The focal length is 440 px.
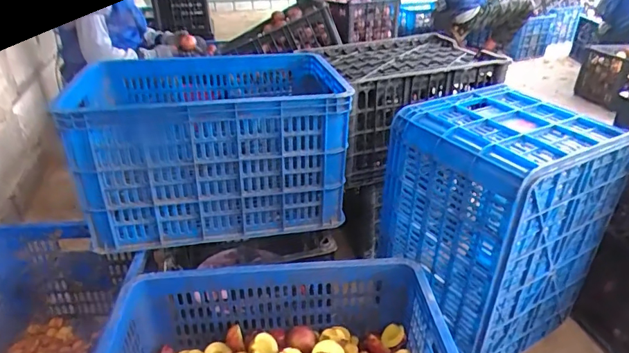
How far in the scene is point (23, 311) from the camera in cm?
98.5

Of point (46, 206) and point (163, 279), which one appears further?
point (46, 206)

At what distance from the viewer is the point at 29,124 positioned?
1.449m

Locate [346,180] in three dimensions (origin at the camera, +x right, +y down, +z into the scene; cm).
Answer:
(6.8, 0.9, 92.9)

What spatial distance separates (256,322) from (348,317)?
19.4 cm

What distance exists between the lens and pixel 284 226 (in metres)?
0.937

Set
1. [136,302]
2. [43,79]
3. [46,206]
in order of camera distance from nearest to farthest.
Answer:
[136,302] → [46,206] → [43,79]

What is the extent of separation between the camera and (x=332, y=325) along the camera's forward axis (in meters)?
0.887

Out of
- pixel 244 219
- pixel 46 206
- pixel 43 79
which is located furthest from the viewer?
pixel 43 79

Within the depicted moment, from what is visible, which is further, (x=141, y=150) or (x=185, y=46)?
(x=185, y=46)

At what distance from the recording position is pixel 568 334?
954 mm

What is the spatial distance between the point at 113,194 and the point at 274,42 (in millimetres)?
739

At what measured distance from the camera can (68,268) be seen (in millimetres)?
990

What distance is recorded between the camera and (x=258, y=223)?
3.026 ft

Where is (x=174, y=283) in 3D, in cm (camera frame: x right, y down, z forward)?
(-25.7, 19.6, 80.9)

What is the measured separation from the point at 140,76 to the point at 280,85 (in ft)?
1.029

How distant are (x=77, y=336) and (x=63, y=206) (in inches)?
22.16

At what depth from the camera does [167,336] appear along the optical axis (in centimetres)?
86.9

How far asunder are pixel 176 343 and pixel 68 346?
288 millimetres

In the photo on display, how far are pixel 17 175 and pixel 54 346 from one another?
0.628 m

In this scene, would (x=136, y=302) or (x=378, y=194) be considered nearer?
(x=136, y=302)

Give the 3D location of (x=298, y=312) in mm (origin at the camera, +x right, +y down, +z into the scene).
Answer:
(-33, 272, 882)

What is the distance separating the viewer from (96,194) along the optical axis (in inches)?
31.10
